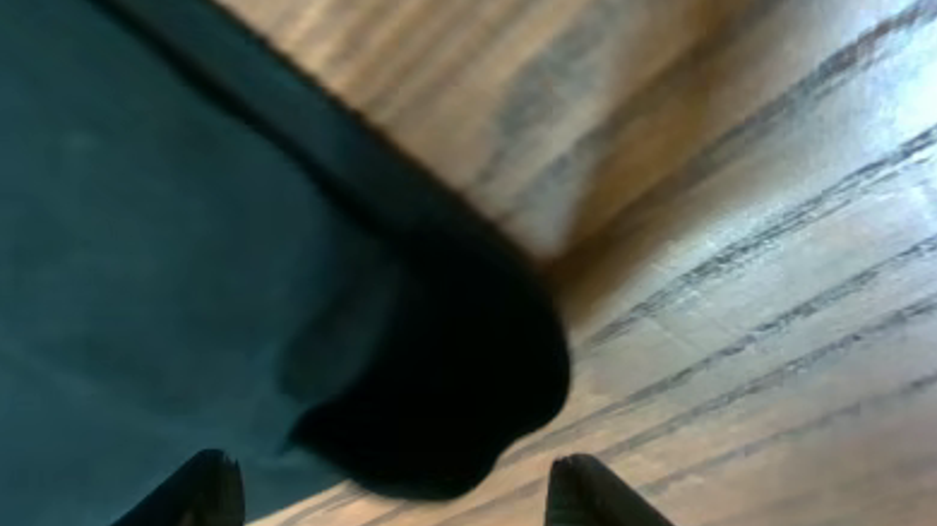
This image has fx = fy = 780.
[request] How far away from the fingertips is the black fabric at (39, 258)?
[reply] 0.062 meters.
